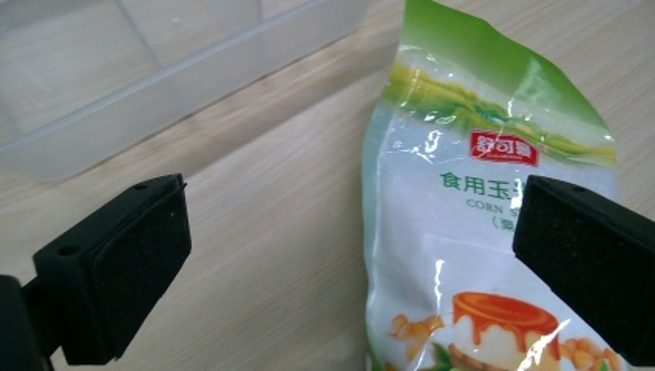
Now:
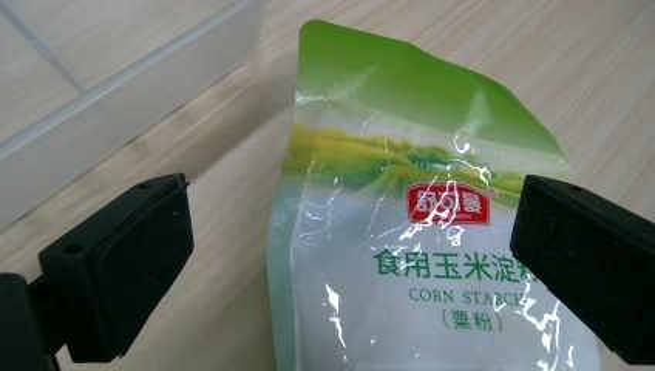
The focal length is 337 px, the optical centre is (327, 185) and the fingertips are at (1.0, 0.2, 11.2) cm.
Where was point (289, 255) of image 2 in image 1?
[377, 162]
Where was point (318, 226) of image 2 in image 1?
[400, 145]
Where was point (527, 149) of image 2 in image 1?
[576, 119]
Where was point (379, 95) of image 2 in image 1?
[458, 54]
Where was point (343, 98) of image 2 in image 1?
[434, 51]
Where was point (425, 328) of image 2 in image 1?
[479, 224]
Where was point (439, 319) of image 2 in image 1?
[490, 221]
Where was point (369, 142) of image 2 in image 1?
[447, 87]
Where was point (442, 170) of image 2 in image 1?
[500, 124]
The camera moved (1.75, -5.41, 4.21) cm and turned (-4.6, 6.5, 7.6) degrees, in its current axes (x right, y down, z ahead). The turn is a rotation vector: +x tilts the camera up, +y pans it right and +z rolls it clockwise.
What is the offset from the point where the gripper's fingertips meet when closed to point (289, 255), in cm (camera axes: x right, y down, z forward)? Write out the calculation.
Match in image 1: (377, 162)
Lens distortion: small
With the camera's turn undone = (377, 162) rotated by (4.6, -6.5, -7.6) degrees = (334, 131)
Parallax in y = 131 - 255 = -124 px
Pixels from centre = 131 - 185 = -54 px
Depth = (focal length * move down - pixels from centre * move ahead) / parallax = (337 * (-5.41) - (-54) * 4.21) / (-124) = (-1823.17 - (-227.34)) / (-124) = -1595.83 / (-124) = 12.9 cm
Right of the camera = (x - centre x) * depth / focal length = (289 - 327) * 12.9 / 337 = -1.5 cm
Down from the camera = (y - centre y) * depth / focal length = (255 - 185) * 12.9 / 337 = 2.7 cm
From the fingertips = (right, down, depth) - fingertips = (-1.5, 2.7, 12.9) - (1.0, 0.2, 11.2) = (-2.5, 2.5, 1.7) cm
Would the fingertips close on that exact spot? no
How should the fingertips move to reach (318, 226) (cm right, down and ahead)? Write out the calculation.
Match in image 1: (400, 145)
Lens distortion: small
With the camera's turn undone = (400, 145) rotated by (4.6, -6.5, -7.6) degrees = (354, 111)
Parallax in y = 111 - 226 = -115 px
Pixels from centre = 111 - 185 = -74 px
Depth = (focal length * move down - pixels from centre * move ahead) / parallax = (337 * (-5.41) - (-74) * 4.21) / (-115) = (-1823.17 - (-311.54)) / (-115) = -1511.63 / (-115) = 13.1 cm
Right of the camera = (x - centre x) * depth / focal length = (318 - 327) * 13.1 / 337 = -0.3 cm
Down from the camera = (y - centre y) * depth / focal length = (226 - 185) * 13.1 / 337 = 1.6 cm
From the fingertips = (right, down, depth) - fingertips = (-0.3, 1.6, 13.1) - (1.0, 0.2, 11.2) = (-1.3, 1.4, 1.9) cm
Would the fingertips close on that exact spot? no
